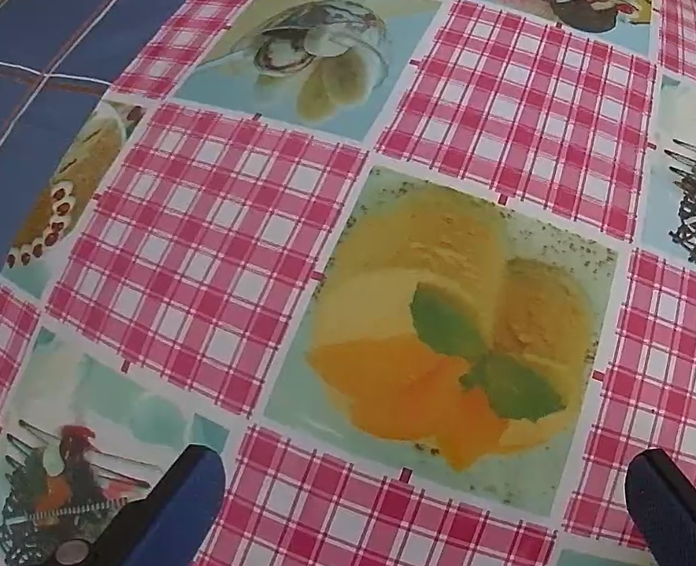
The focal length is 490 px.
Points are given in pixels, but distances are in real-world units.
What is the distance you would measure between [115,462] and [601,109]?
28.3 cm

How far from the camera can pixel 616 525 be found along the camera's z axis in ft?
0.483

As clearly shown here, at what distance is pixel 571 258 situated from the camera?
187 mm

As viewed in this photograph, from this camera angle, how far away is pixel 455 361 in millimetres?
178

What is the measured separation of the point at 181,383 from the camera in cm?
18.6

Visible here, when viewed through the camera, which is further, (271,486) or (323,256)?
(323,256)

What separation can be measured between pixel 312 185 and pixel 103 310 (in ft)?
0.365

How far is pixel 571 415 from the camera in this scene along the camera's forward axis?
0.542 ft

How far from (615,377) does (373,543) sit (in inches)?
4.50

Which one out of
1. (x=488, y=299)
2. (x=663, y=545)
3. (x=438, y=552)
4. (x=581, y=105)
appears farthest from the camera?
(x=581, y=105)

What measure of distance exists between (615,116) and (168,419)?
25.4cm

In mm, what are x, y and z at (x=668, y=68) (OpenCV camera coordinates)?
(182, -131, 217)

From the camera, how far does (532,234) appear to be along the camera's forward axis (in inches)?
7.57

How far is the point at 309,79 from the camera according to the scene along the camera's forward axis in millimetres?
235

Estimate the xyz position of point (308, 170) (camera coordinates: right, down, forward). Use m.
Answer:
(-0.019, -0.051, 0.214)

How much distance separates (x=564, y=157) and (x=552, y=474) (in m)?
0.143

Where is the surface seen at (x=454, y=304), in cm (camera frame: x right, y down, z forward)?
(4.2, 0.8, 18.6)

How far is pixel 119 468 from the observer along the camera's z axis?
17.5cm

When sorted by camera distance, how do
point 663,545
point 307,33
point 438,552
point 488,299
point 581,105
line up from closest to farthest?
1. point 663,545
2. point 438,552
3. point 488,299
4. point 581,105
5. point 307,33

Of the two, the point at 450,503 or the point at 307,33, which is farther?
the point at 307,33

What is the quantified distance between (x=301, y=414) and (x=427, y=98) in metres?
0.158

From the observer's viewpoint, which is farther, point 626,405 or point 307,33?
point 307,33

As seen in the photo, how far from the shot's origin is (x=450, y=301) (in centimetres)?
18.7
